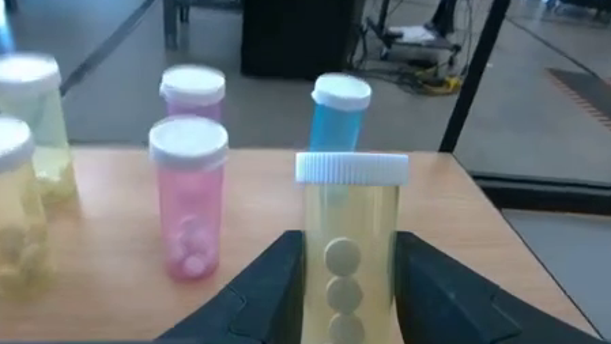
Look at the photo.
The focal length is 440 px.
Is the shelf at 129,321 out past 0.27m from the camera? No.
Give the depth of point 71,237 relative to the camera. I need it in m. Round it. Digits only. 0.2
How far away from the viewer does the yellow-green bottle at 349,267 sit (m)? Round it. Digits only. 0.1
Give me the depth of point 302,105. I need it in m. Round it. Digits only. 2.3
